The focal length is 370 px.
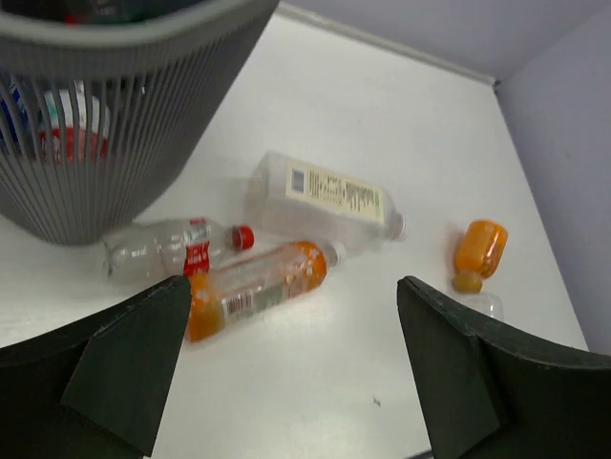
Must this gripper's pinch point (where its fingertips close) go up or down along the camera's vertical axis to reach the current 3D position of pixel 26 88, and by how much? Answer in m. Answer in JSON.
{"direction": "up", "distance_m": 0.078}

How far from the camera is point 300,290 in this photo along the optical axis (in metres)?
0.421

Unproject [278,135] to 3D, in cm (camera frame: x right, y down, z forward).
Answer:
(-4.4, -14.5, 54.5)

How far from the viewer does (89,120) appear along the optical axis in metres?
0.176

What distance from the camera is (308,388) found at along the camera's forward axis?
43.5 cm

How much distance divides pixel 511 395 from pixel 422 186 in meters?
0.625

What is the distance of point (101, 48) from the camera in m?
0.137

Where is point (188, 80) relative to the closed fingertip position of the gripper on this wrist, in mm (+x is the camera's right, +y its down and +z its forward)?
(-62, -104, 62)

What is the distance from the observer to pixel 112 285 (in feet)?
1.228

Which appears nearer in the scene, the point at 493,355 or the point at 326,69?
the point at 493,355

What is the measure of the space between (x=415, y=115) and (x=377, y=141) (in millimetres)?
139

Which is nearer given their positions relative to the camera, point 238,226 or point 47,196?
point 47,196

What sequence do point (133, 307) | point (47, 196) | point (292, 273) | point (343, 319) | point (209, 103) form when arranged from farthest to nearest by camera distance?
point (343, 319), point (292, 273), point (209, 103), point (47, 196), point (133, 307)

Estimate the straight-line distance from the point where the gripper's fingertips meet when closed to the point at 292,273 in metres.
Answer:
0.260

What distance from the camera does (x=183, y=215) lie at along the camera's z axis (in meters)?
0.436

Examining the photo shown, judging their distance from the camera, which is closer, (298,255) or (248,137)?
(298,255)

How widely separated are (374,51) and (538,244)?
51.8 centimetres

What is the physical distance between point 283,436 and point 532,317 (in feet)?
1.694

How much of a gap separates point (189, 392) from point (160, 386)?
29.0 cm

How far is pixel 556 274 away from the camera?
2.493 feet

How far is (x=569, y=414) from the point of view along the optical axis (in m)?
0.055

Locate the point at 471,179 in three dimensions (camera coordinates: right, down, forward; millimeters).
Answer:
(323, -110, 736)

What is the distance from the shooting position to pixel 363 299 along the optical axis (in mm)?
513

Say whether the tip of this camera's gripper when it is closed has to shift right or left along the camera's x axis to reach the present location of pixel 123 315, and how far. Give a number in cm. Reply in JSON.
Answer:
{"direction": "left", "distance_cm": 4.2}

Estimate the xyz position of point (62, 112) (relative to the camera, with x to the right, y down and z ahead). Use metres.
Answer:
(-0.113, -0.056, 0.170)

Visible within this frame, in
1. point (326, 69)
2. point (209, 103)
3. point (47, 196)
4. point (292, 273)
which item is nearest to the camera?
point (47, 196)

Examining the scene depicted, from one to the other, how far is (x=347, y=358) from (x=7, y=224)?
392 millimetres
